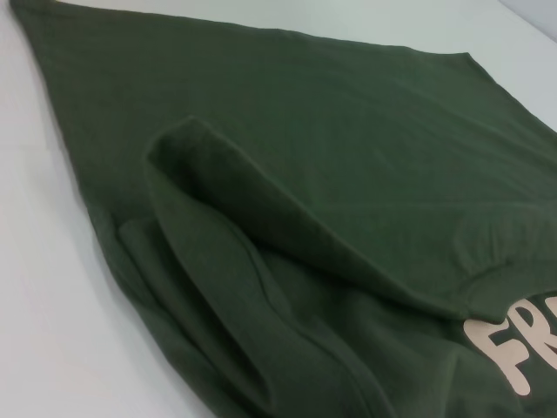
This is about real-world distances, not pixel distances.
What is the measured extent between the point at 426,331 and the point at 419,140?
207 mm

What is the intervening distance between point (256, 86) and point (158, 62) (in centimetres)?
7.6

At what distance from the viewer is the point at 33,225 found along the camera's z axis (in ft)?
0.802

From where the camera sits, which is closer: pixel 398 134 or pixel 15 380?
pixel 15 380

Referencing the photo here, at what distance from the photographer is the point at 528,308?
321 millimetres

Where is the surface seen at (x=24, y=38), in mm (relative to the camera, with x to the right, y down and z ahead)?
(-165, -115, 356)

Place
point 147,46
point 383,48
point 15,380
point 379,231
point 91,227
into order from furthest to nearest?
1. point 383,48
2. point 147,46
3. point 379,231
4. point 91,227
5. point 15,380

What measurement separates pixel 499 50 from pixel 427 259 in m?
0.529

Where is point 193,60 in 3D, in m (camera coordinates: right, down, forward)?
(-0.061, -0.117, 0.412)

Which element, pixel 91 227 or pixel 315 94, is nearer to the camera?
pixel 91 227

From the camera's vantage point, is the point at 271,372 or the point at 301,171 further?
the point at 301,171

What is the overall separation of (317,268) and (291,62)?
0.810ft

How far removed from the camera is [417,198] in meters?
0.369

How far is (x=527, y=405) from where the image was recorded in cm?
26.4

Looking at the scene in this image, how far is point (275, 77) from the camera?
43.9 centimetres

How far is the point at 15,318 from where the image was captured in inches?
8.20

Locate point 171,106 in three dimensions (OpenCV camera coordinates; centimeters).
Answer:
(-6.8, -7.0, 35.4)

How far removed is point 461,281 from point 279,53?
0.265m

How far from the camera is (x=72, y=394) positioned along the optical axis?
0.194 metres

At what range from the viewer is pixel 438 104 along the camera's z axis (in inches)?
20.02

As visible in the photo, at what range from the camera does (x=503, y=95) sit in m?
0.583

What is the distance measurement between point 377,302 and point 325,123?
17.4 cm

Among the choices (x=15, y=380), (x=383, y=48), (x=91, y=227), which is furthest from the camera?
(x=383, y=48)
